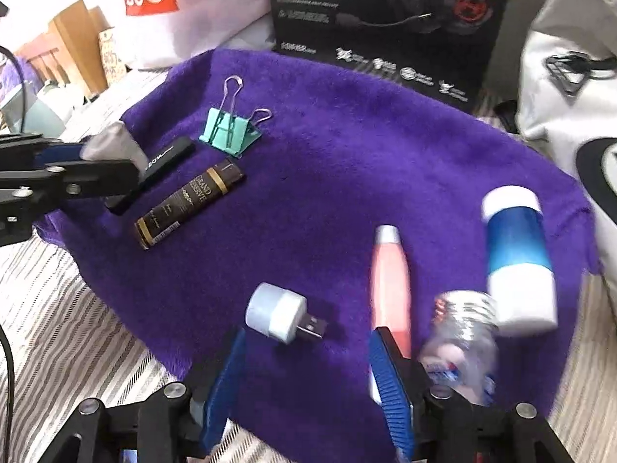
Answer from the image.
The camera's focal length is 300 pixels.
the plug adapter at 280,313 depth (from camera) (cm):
12.6
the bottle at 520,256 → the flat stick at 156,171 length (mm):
227
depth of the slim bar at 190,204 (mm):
170
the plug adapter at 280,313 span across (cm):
2.2
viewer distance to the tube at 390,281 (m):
0.137
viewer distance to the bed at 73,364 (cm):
14.3
